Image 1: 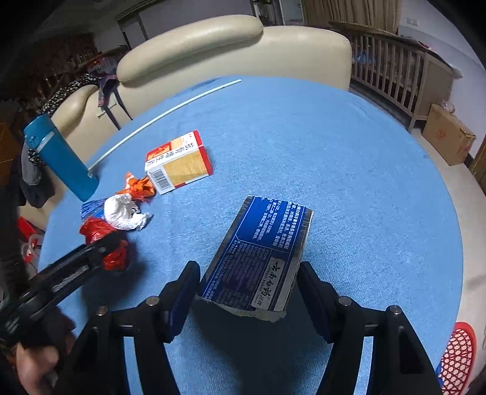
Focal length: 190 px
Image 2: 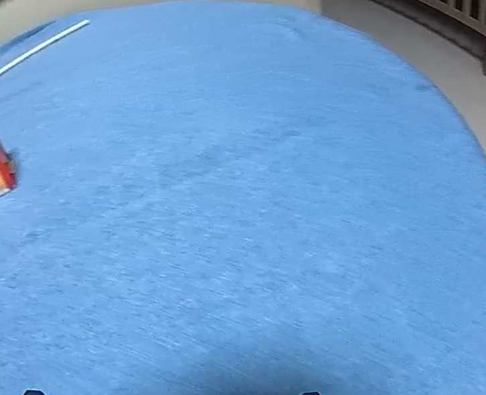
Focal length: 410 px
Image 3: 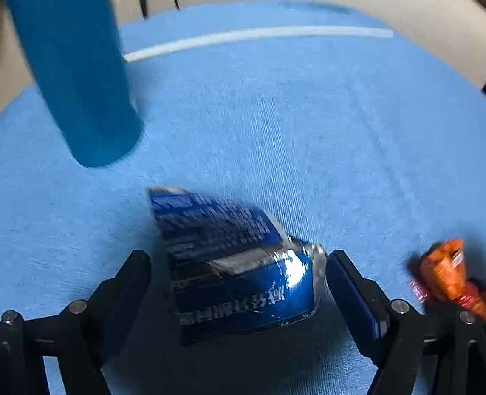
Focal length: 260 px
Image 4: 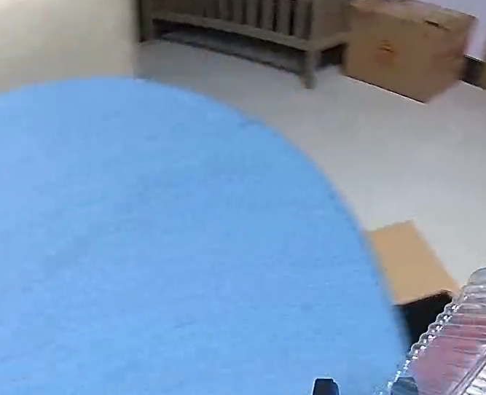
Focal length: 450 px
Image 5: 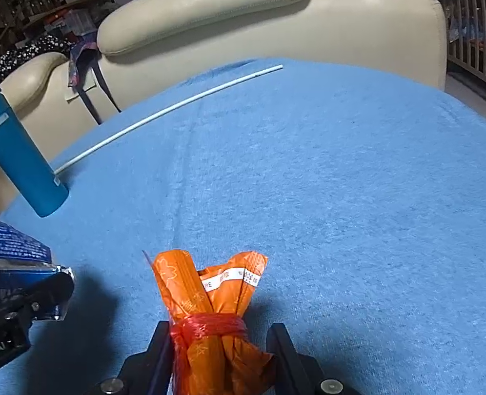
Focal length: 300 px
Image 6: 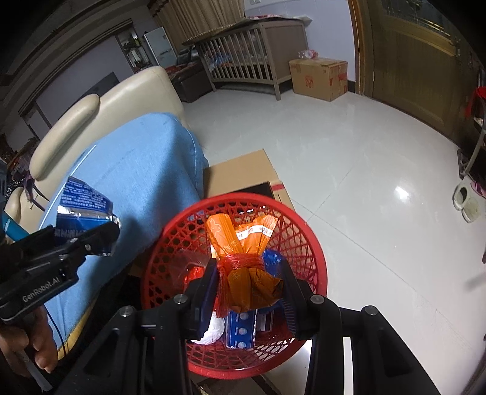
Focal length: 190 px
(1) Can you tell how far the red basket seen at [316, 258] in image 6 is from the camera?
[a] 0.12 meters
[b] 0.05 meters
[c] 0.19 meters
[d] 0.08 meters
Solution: [c] 0.19 meters
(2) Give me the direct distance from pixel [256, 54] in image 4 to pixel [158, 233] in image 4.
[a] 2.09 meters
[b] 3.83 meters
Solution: [a] 2.09 meters
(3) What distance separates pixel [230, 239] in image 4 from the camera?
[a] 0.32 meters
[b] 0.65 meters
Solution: [a] 0.32 meters
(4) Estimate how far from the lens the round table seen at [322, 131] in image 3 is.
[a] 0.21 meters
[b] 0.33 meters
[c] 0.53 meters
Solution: [a] 0.21 meters
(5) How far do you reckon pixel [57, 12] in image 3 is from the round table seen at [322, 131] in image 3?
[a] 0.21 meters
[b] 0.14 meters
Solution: [a] 0.21 meters
